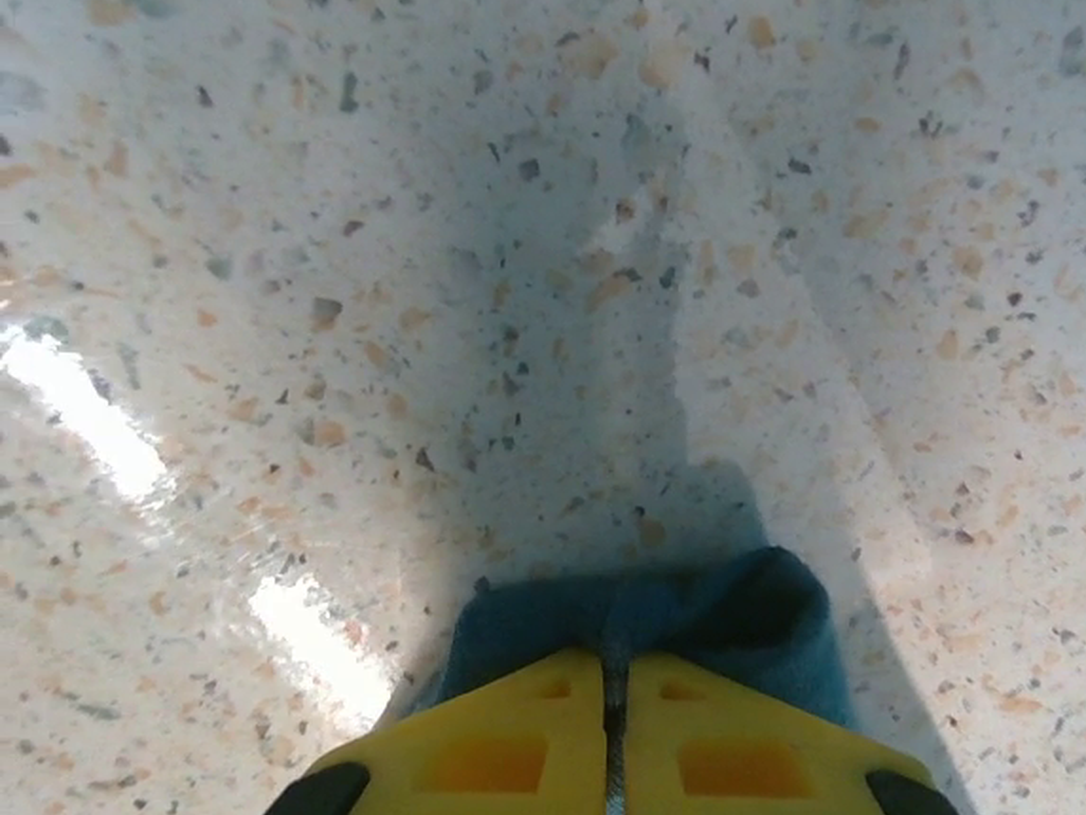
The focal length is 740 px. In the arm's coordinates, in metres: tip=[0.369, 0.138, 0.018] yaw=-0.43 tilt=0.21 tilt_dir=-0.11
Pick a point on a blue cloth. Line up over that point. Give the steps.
Blue cloth: at (747, 620)
Where the gripper would land: (604, 647)
Error right in the image ≈ 0.017 m
Error up in the image ≈ 0.008 m
Image right, in the arm's axes = (cos(yaw), sin(yaw)) = (cos(-0.43), sin(-0.43)) = (0.909, -0.417)
Image up, in the arm's axes = (-sin(yaw), cos(yaw)) = (0.417, 0.909)
Move = error right · image right + error up · image up = 0.017 · (0.909, -0.417) + 0.008 · (0.417, 0.909) = (0.019, 0.000) m
Goal = tip + move = (0.369, 0.138) + (0.019, 0.000) = (0.388, 0.138) m
Distance to move = √(0.019² + 0.000²) = 0.019 m
Already lined up (within 0.02 m)? 0.019 < 0.02, so yes
